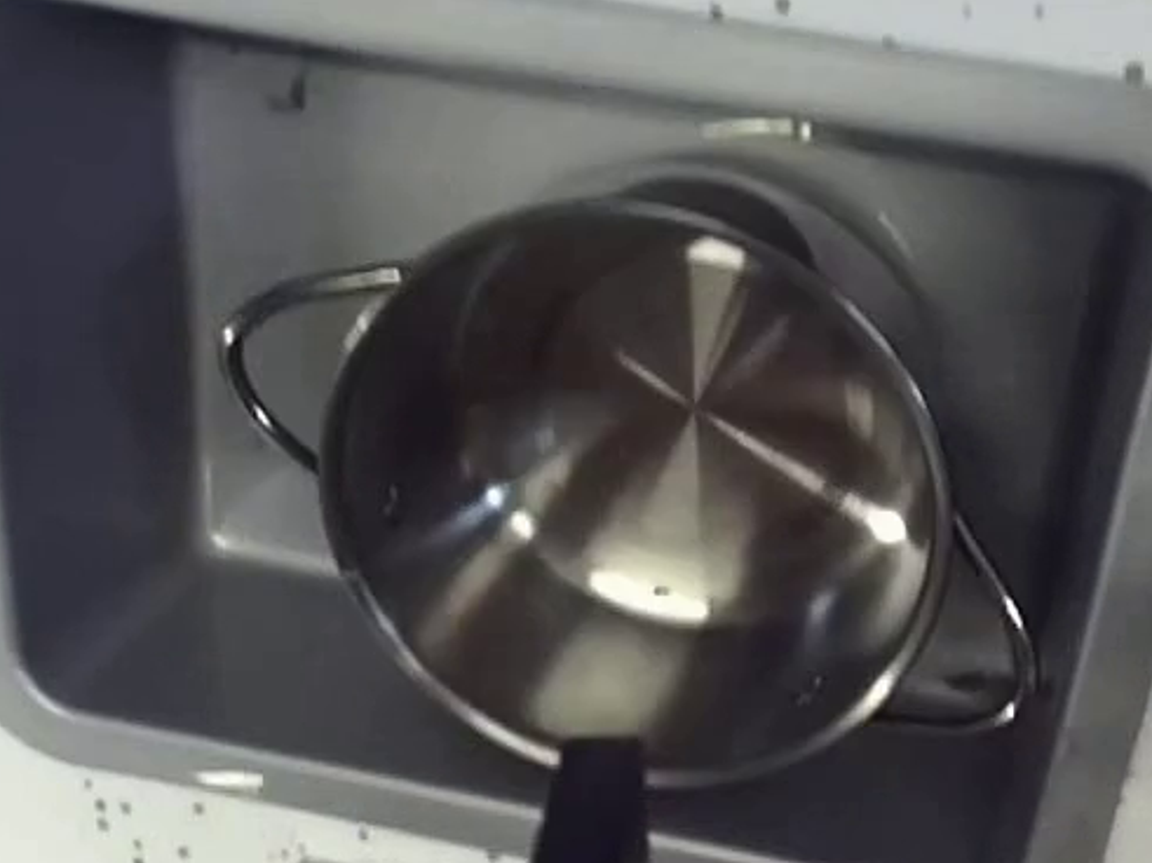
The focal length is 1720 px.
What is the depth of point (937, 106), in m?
0.29
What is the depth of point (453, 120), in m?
0.38
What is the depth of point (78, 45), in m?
0.35
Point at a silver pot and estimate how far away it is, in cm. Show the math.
Position in the image: (632, 474)
Opposite edges: (534, 207), (712, 781)
Span in the image = sqrt((712 - 534)^2 + (781 - 207)^2) = 601 px
True span: about 12.4 cm
Distance from the camera = focal length * true span / span in the image = 1720 * 12.4 / 601 = 35.5 cm
